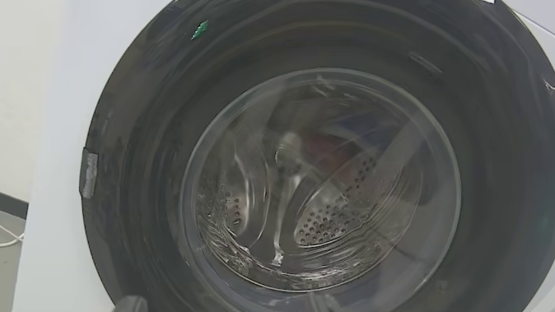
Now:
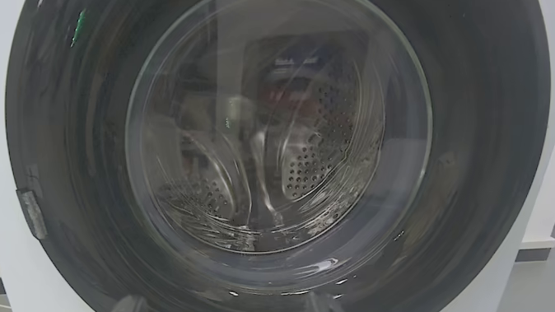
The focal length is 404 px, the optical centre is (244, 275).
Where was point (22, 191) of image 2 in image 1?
[89, 151]
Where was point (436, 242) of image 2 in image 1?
out of view
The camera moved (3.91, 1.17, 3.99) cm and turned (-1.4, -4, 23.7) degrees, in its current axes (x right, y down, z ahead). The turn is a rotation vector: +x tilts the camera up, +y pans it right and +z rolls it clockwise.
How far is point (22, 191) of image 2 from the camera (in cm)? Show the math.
In image 1: (89, 151)
Lens distortion: small
Corrected for the turn = (89, 151) rotated by (1.4, 4, -23.7) degrees = (82, 210)
Disparity in x = 82 - 22 = 60 px
Pixels from centre = 82 - 244 = -162 px
Depth = (focal length × move right - pixels from centre × move ahead) / disparity = (404 × 3.91 - (-162) × 3.99) / 60 = (1579.64 - (-646.38)) / 60 = 2226.02 / 60 = 37.1 cm
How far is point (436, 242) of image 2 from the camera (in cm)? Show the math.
In image 1: out of view, so can't triangulate
Estimated depth ≈ 42.9 cm
